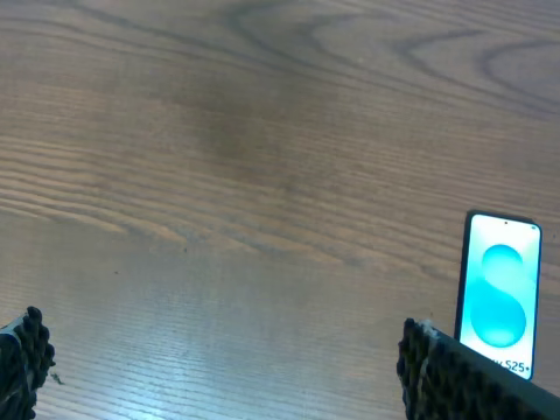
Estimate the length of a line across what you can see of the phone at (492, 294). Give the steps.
Actual size ~ 7.8 cm
Edges: (458, 292), (536, 297)
Size in pixels = sqrt((536 - 458)**2 + (297 - 292)**2) = 78 px
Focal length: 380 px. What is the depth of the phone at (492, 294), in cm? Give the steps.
Distance from the camera = focal length * actual size / size in pixels = 380 * 7.8 / 78 = 38.0 cm
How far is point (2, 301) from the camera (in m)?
0.37
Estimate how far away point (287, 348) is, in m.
0.37
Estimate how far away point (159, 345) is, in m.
0.37
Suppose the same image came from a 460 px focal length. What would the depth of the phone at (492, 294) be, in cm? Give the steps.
Distance from the camera = focal length * actual size / size in pixels = 460 * 7.8 / 78 = 46.0 cm
